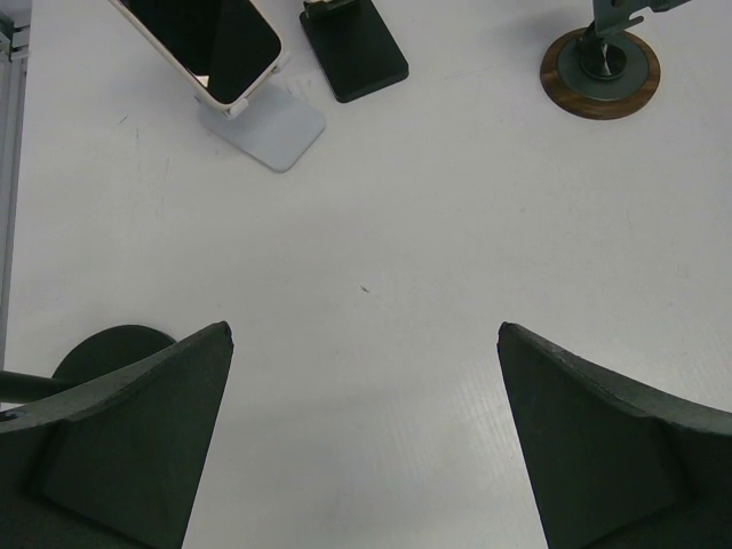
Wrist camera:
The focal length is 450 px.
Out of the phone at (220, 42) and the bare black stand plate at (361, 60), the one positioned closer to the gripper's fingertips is the phone.
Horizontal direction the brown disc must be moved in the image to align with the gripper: left.
